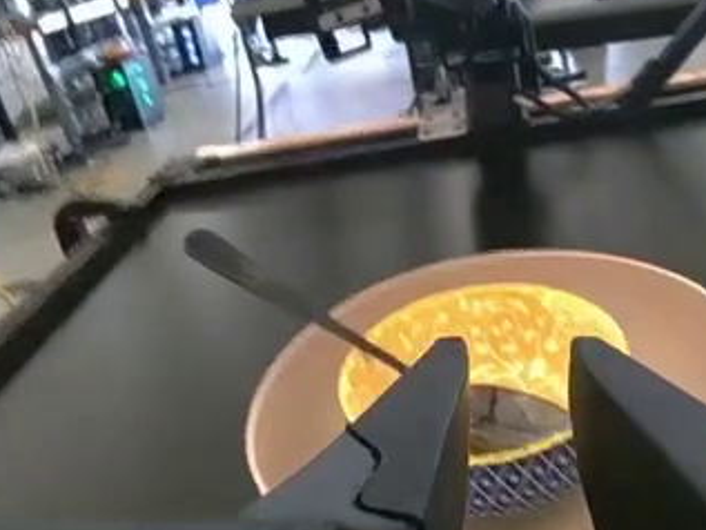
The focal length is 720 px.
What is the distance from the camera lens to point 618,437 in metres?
0.079

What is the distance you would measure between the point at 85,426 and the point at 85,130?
470.4 centimetres

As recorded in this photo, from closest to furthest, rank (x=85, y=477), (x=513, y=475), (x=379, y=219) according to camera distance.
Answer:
(x=513, y=475), (x=85, y=477), (x=379, y=219)

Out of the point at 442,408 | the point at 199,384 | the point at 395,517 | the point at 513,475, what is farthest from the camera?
the point at 199,384

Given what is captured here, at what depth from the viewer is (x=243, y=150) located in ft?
2.914

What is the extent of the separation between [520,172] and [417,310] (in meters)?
0.351

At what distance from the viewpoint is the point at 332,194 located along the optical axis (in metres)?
0.711

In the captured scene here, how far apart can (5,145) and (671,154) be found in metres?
4.716

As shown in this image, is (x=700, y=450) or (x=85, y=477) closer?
(x=700, y=450)

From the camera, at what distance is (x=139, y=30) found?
484.8 centimetres

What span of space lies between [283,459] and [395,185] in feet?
1.421

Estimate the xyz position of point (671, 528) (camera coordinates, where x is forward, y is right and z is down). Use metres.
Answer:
(0.066, 0.031, 0.026)

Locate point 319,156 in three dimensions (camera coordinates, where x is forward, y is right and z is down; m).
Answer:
(0.802, -0.034, -0.119)

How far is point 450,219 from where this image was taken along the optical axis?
1.957ft

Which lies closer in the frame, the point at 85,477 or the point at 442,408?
the point at 442,408

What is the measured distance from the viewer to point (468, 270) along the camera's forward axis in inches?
15.25

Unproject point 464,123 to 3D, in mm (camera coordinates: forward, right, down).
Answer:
(778, 123, -155)

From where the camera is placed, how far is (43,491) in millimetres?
399

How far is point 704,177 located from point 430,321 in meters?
0.342

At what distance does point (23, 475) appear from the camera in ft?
1.367

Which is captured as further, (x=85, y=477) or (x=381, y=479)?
(x=85, y=477)

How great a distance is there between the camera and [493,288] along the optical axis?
34.1cm

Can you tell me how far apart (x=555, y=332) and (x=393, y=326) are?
0.247 feet
